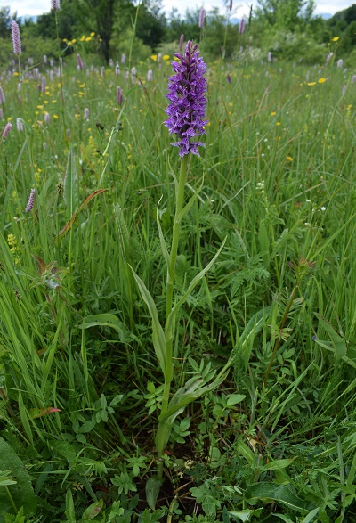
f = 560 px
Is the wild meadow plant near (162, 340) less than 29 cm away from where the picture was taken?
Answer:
No
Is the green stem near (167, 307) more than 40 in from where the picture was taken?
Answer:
No
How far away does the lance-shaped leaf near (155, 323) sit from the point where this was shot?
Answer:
~52.5 cm
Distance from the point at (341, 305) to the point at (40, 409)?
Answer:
~33.8 cm
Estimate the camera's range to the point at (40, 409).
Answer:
~51.9 cm
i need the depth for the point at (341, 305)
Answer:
~62.0 cm
